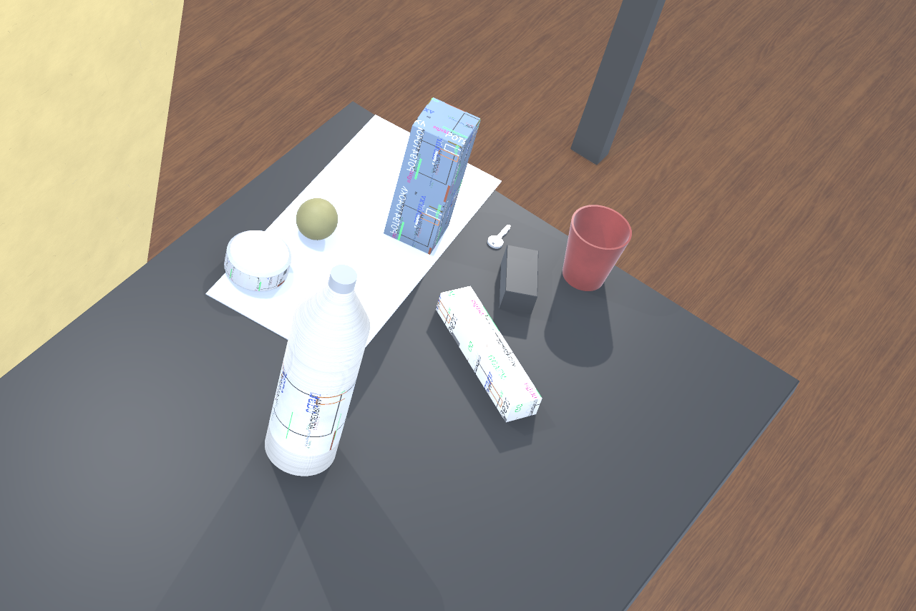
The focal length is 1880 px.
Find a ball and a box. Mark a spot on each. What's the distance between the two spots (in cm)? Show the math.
Ball: at (316, 219), depth ≈ 250.5 cm
Box: at (488, 354), depth ≈ 242.8 cm
Difference in the image plane ≈ 28.8 cm
Depth difference = 250.5 − 242.8 = 7.7 cm
Straight-line distance = √(difference in the image plane² + depth difference²) = √(28.8² + 7.7²) = 29.8 cm
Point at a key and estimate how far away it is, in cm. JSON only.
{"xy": [498, 240], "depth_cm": 262.0}
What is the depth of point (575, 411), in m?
2.440
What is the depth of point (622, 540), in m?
2.313
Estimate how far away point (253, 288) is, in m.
2.450
